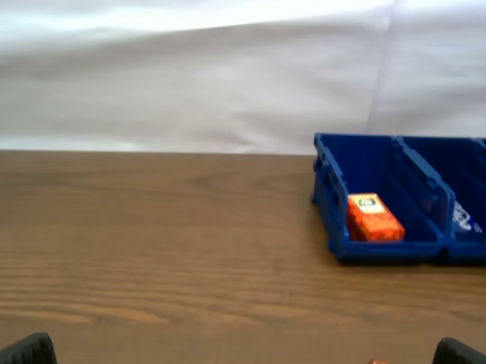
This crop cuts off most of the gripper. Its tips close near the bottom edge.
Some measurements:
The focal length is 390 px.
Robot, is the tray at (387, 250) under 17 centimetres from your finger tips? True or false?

False.

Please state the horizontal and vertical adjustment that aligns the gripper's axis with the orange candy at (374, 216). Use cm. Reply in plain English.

The alignment correction needed for the orange candy at (374, 216) in gripper coordinates is 11.7 centimetres right and 9.4 centimetres down.

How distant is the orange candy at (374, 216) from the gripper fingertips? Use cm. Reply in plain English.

The orange candy at (374, 216) sits 31.4 centimetres from the gripper's fingertips.

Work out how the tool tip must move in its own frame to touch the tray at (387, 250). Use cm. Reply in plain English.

The hand-frame displacement from the fingertips to the tray at (387, 250) is 12.7 centimetres right, 11.7 centimetres down and 25.1 centimetres forward.

